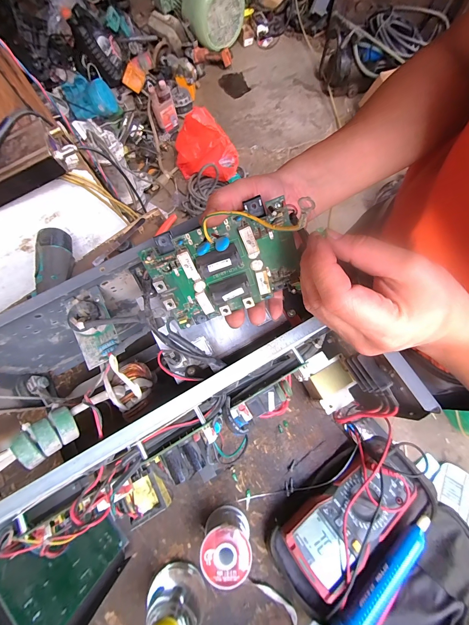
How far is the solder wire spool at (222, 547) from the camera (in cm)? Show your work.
Endpoints: (226, 504), (226, 591)
True size: about 11.6 cm
Apparent size = 591 - 504 = 87 px
Focal length: about 270 px
Distance from the camera = focal length * true size / apparent size = 270 * 11.6 / 87 = 36.0 cm
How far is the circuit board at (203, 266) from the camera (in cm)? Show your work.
Endpoints: (149, 279), (297, 219)
True size: about 13.6 cm
Apparent size = sqrt((297 - 149)^2 + (279 - 219)^2) = 160 px
Distance from the camera = focal length * true size / apparent size = 270 * 13.6 / 160 = 22.9 cm
